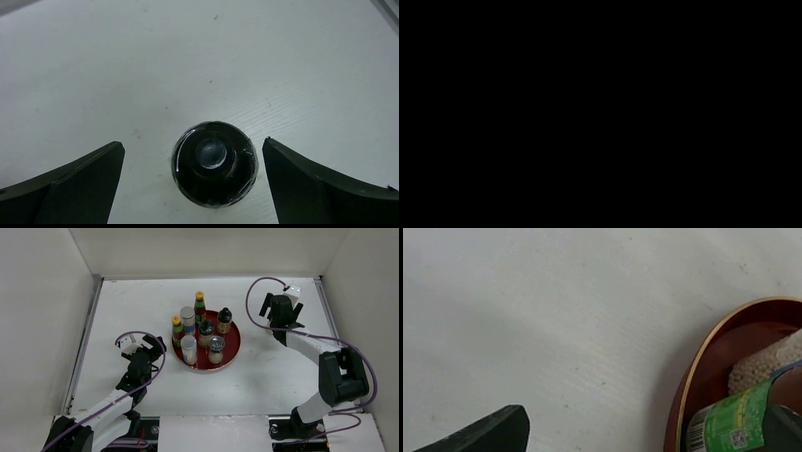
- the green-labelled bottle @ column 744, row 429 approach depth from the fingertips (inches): 1.6
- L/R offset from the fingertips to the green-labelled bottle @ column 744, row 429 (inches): right: 1.9
